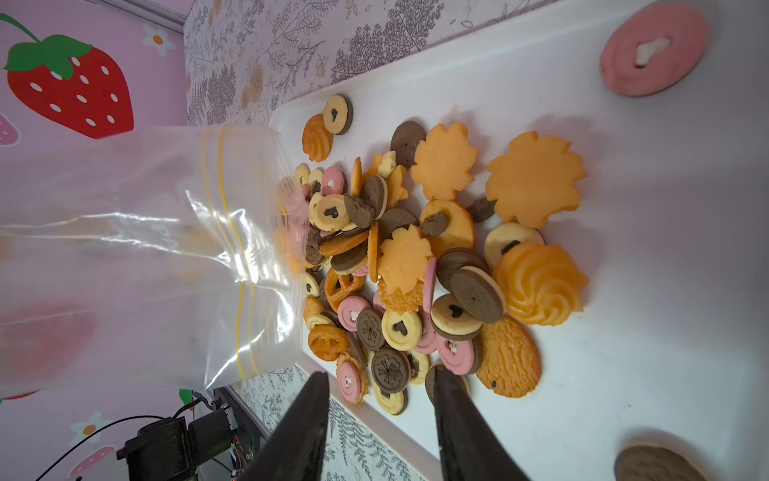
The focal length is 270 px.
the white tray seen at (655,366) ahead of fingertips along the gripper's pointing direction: 2.0 centimetres.
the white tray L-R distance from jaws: Right: 12.0 centimetres.
